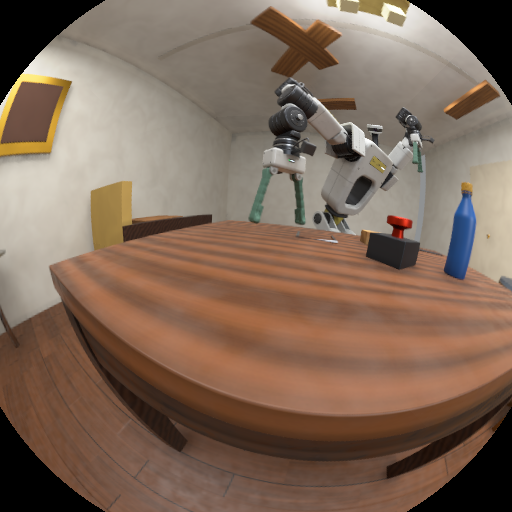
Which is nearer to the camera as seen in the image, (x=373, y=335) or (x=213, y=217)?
(x=373, y=335)

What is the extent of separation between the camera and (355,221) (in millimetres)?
3789

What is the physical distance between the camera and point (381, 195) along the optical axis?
3.42m

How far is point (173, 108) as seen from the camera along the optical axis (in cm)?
196.4

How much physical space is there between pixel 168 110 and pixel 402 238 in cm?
321.0

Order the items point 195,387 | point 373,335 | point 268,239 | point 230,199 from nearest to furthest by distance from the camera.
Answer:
point 195,387
point 373,335
point 268,239
point 230,199

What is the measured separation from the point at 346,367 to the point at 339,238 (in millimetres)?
491

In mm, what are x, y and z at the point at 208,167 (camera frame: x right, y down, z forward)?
(-1014, -1890, 3412)

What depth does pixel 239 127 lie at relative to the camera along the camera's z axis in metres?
3.61

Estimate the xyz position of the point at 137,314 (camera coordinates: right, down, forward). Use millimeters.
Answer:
(-83, 41, 102)

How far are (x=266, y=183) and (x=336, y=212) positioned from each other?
33.62 inches

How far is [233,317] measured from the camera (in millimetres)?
116

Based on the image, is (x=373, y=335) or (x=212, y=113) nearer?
(x=373, y=335)

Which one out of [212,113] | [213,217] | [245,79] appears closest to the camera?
[245,79]

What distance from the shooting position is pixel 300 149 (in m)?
0.30

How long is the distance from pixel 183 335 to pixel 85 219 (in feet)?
7.04

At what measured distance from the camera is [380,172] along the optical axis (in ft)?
2.78

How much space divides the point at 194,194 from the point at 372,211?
401.7 centimetres

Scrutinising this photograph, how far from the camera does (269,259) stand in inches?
9.83

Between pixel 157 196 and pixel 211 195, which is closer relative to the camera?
pixel 157 196

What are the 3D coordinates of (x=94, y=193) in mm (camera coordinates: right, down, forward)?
(-1563, -605, 1154)

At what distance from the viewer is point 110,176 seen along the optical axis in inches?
56.39

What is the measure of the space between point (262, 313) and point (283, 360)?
1.78 inches
